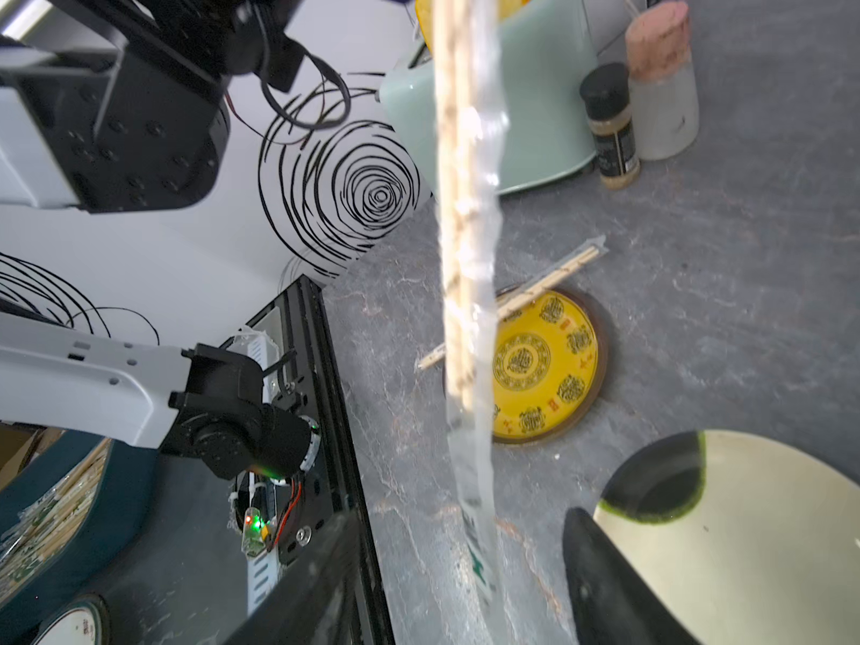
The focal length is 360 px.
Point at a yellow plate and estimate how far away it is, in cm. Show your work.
Pixel: (549, 348)
Edge pixels: (547, 292), (551, 433)
Apparent span = sqrt((551 - 547)^2 + (433 - 292)^2) = 141 px
True span ≈ 12.5 cm
Distance = focal length * true span / apparent span = 360 * 12.5 / 141 = 31.9 cm
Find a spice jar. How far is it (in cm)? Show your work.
Pixel: (603, 88)
Edge pixels: (591, 129), (631, 124)
Apparent span = sqrt((631 - 591)^2 + (129 - 124)^2) = 40 px
True span ≈ 3.5 cm
Distance = focal length * true span / apparent span = 360 * 3.5 / 40 = 31.5 cm
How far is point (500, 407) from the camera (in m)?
0.318
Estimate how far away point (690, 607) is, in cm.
20.0
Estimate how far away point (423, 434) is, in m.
0.347
